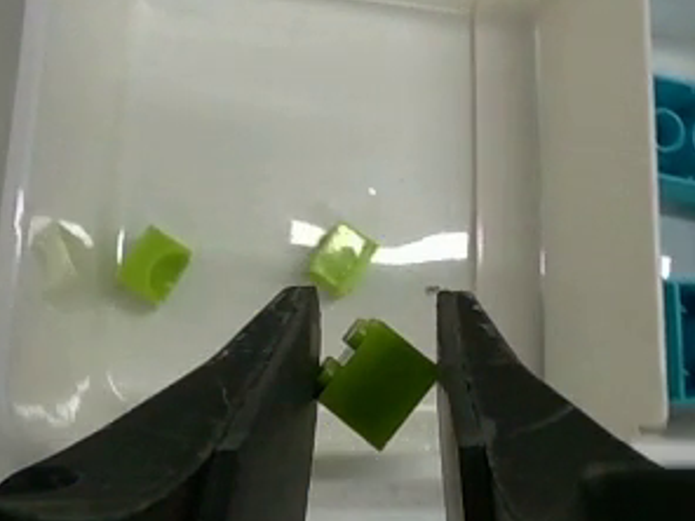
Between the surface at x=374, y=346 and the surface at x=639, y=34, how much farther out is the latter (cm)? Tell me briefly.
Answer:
The gap is 6.6 centimetres.
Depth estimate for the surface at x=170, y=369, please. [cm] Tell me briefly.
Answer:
24.8 centimetres, roughly.
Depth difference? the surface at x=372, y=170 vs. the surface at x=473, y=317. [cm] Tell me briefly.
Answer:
It's 13.9 centimetres deeper.
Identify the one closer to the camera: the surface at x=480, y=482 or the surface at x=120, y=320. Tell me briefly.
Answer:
The surface at x=480, y=482 is closest.
